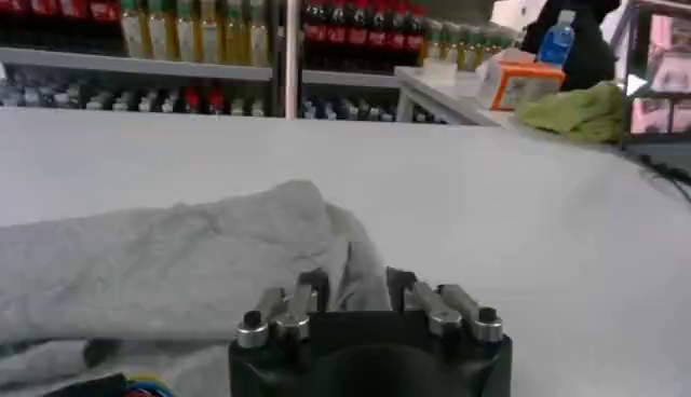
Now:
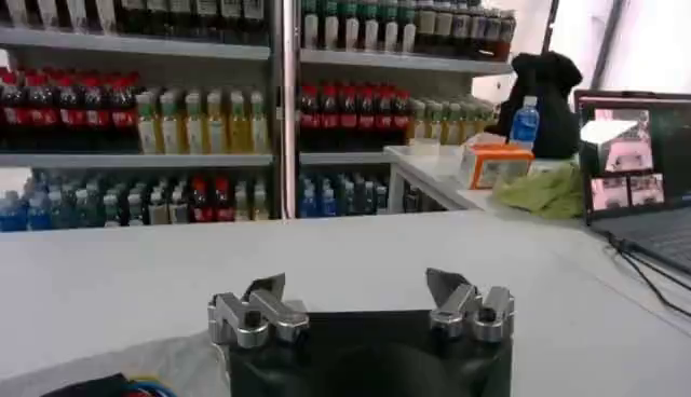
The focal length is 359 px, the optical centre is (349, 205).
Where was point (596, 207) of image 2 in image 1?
[634, 131]
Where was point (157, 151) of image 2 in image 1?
[143, 55]
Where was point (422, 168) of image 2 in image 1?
[437, 89]
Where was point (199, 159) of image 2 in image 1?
[190, 67]
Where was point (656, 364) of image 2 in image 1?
out of view
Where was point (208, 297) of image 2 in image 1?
[197, 181]
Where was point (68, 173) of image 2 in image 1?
[46, 76]
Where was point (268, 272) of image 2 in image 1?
[267, 163]
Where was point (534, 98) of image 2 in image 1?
[572, 13]
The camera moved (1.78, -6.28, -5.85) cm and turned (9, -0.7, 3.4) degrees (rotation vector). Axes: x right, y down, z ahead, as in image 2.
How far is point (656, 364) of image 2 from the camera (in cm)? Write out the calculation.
Same point in image 1: out of view, so can't triangulate
Depth ≈ 33.9 cm
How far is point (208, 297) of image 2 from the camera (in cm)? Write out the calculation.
Same point in image 1: (197, 181)
Lens distortion: small
Corrected for the turn = (197, 181) rotated by (-9, 0.7, -3.4) degrees = (202, 246)
Disparity in y = 246 - 297 = -51 px
Pixels from centre = 246 - 205 = 41 px
Depth = (focal length * move down - pixels from centre * move ahead) / disparity = (359 * (-6.28) - 41 * (-5.85)) / (-51) = (-2254.52 - (-239.85)) / (-51) = -2014.67 / (-51) = 39.5 cm
